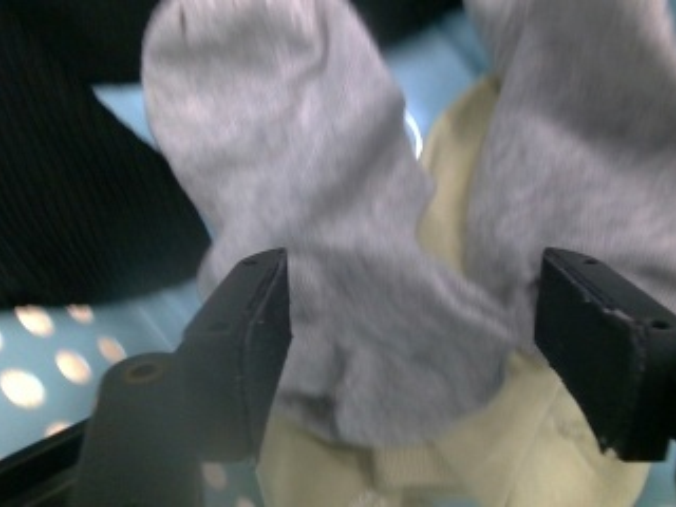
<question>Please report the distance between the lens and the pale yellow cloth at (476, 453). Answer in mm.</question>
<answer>Maybe 123 mm.</answer>
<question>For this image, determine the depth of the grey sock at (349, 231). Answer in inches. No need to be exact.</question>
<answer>Depth: 4 in.</answer>
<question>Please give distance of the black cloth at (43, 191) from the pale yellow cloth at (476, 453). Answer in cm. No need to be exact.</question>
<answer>Close to 14 cm.</answer>
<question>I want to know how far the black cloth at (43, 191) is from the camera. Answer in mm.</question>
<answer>Looks like 131 mm.</answer>
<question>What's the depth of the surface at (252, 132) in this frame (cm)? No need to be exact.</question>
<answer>Somewhere near 12 cm.</answer>
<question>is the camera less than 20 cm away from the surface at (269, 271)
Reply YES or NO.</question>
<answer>YES</answer>
